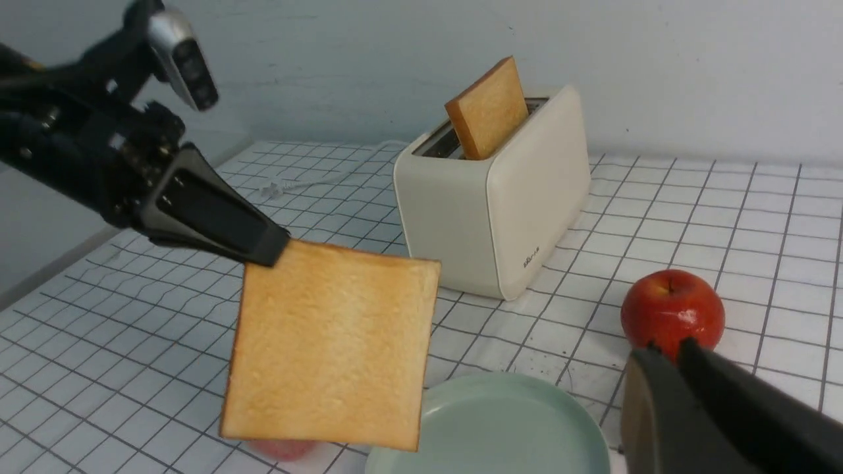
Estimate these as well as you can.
> Camera-frame coordinates of the slice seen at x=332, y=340 (x right, y down, z forward), in inches?
(-2.3, 2.1, 13.8)
